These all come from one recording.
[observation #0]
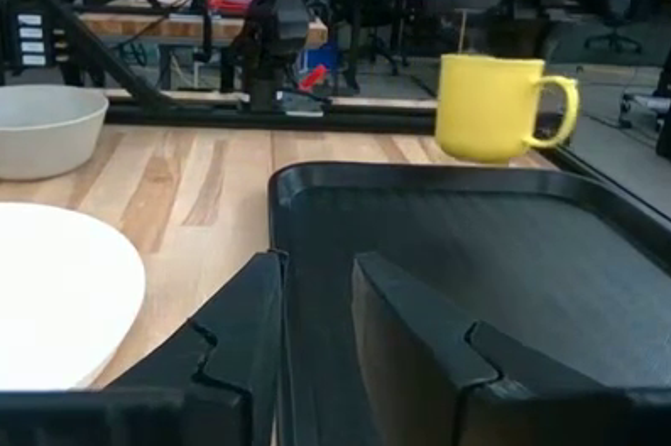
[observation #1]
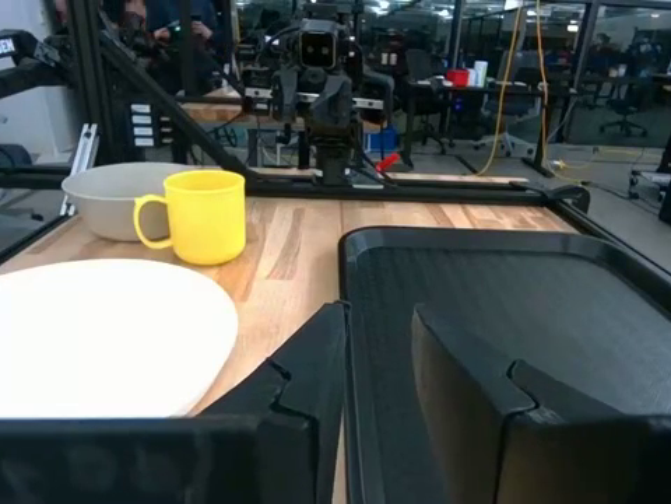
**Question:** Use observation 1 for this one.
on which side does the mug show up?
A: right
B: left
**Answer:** B: left

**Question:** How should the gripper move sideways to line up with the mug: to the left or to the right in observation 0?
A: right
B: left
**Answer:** A: right

